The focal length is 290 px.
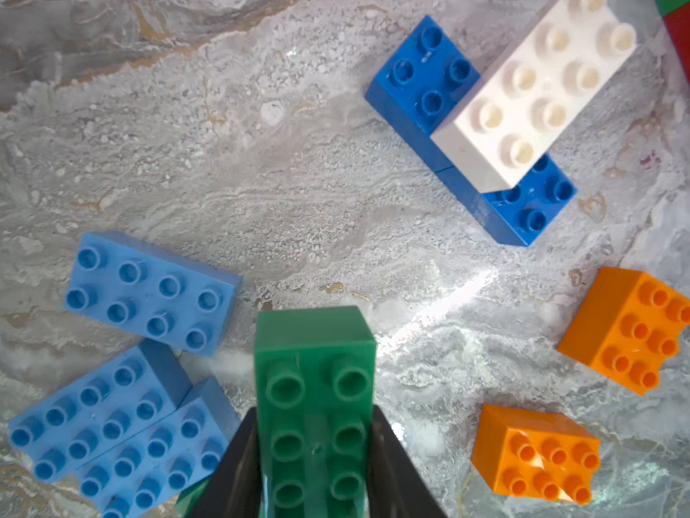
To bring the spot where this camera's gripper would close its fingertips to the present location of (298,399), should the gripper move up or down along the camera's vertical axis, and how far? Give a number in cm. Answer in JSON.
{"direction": "up", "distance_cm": 1.8}

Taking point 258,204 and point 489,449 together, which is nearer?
point 258,204

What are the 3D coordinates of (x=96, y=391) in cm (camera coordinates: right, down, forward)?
(-10.0, 5.0, 10.8)

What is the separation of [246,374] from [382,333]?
0.071 m

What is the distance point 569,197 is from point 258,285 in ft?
0.460

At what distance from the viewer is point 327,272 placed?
14.3cm

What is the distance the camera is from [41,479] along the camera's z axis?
0.355ft

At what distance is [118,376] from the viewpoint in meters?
0.110

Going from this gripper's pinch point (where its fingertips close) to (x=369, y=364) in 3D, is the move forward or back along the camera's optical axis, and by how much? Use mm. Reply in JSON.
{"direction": "back", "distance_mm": 22}

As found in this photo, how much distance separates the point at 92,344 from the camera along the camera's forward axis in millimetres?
128

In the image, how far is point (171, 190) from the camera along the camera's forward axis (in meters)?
0.126

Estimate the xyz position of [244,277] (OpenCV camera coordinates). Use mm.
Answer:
(-49, 8, 136)

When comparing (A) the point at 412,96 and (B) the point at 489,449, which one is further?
(B) the point at 489,449

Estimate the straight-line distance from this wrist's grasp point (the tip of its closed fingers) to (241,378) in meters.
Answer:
0.063

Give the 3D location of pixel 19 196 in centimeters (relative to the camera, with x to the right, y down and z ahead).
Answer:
(-14.7, -2.6, 11.6)

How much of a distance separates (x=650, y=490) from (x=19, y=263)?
13.89 inches

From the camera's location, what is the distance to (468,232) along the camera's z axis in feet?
0.498

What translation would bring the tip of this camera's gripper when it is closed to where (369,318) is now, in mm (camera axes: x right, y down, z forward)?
(22, -21, 53)

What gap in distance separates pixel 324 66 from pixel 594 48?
0.326ft

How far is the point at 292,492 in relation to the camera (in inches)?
3.12

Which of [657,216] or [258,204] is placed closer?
[258,204]

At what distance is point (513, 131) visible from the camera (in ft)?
0.355

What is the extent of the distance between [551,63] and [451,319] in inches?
4.16

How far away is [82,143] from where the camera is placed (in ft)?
0.387
